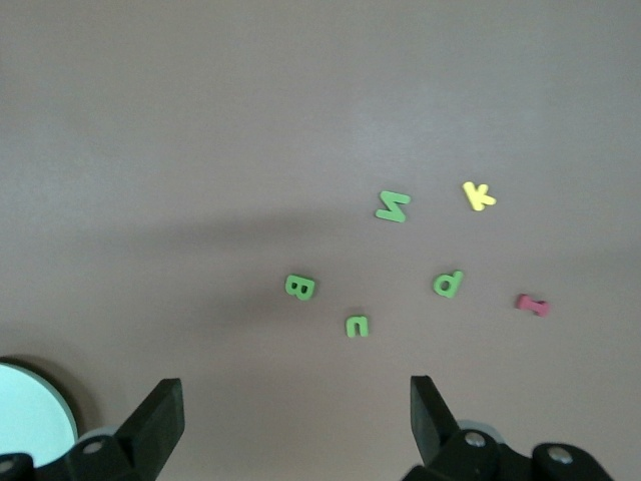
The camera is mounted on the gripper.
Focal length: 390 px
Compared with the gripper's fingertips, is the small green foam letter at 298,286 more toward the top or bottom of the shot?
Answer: top
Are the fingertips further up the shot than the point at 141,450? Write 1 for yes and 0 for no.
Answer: 1
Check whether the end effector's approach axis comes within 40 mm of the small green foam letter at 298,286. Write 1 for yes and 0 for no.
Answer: 1
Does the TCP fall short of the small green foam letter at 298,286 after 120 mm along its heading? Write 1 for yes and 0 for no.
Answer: 1
